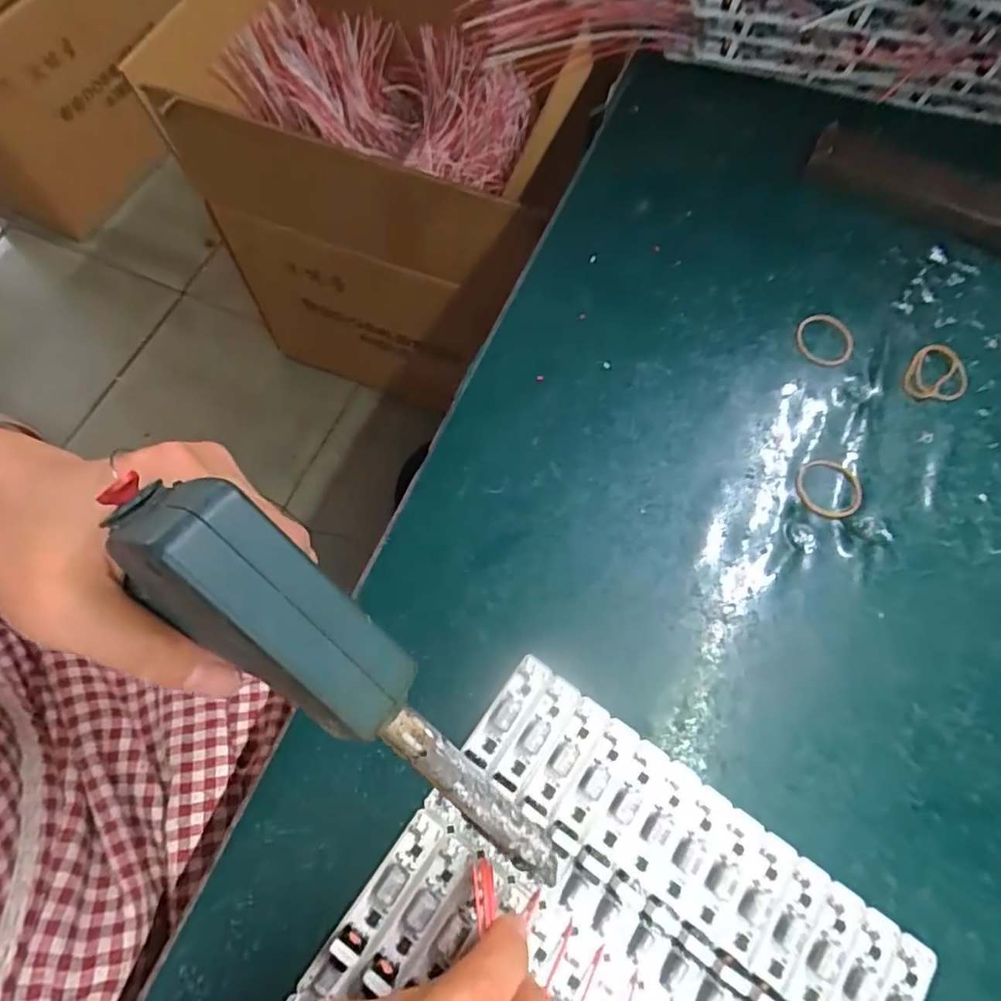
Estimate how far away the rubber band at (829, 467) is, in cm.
30.4
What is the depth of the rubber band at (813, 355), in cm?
33.6
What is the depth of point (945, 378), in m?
0.331
